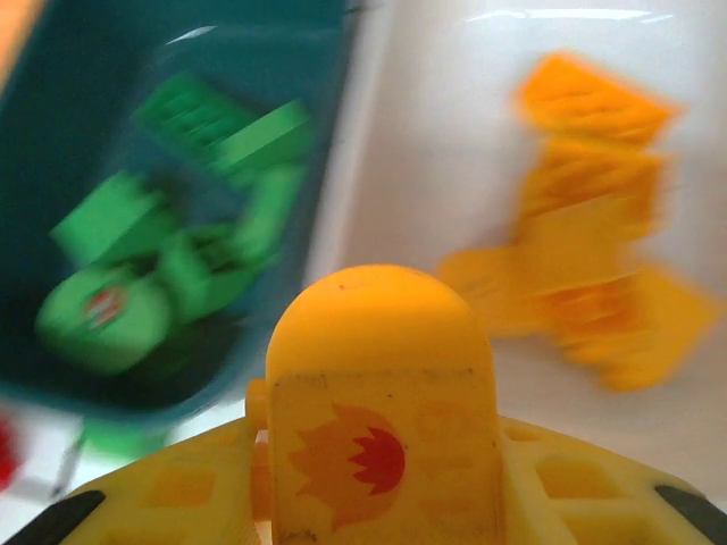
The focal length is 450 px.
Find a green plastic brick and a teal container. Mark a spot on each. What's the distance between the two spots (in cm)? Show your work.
Green plastic brick: at (122, 221), depth ≈ 21.5 cm
Teal container: at (94, 59), depth ≈ 24.8 cm
Gap across the image ≈ 10.1 cm
Depth gap = 24.8 − 21.5 = 3.3 cm
Straight-line distance = √(gap across the image² + depth gap²) = √(10.1² + 3.3²) = 10.6 cm
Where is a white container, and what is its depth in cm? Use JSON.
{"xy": [433, 153], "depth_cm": 22.9}
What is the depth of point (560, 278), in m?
0.158
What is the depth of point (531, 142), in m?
0.223
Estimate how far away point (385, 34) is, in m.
0.247
